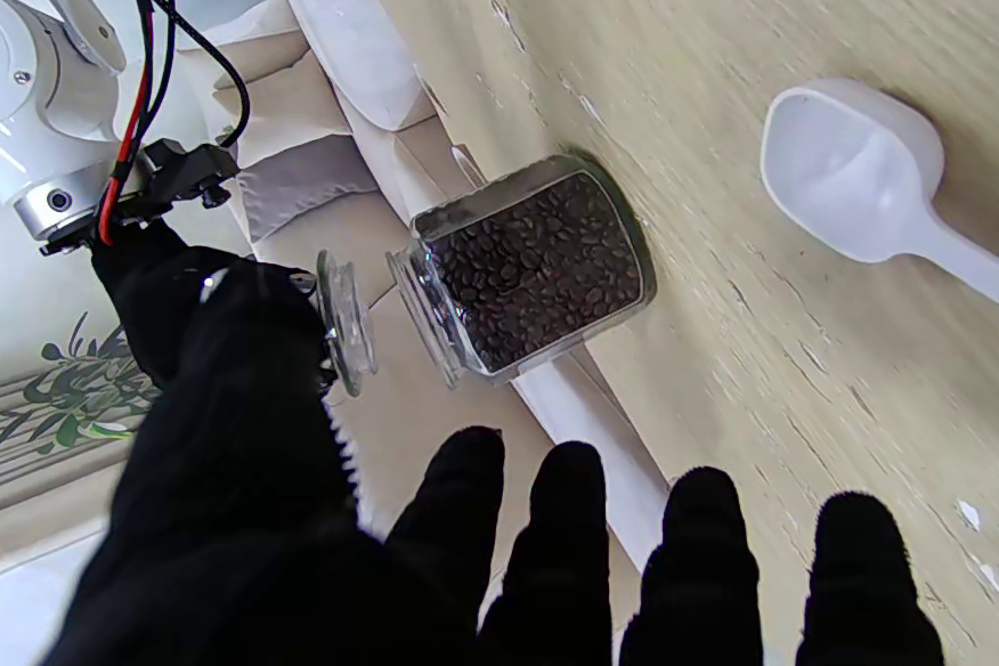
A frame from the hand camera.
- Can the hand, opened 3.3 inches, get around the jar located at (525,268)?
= No.
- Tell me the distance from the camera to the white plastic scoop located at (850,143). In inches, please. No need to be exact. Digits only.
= 6
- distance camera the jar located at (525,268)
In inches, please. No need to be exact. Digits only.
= 14
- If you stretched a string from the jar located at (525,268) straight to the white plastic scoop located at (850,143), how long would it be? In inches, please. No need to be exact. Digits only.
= 9
